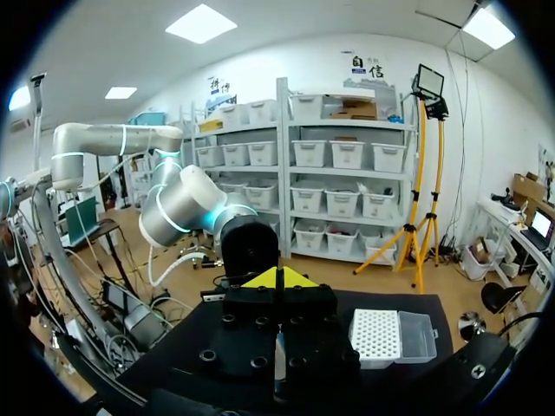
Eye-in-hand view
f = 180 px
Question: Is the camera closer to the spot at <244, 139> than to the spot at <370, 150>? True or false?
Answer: false

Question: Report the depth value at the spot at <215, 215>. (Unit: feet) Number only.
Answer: 1

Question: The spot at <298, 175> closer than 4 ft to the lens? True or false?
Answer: false

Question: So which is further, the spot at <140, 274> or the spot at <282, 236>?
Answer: spot at <282, 236>

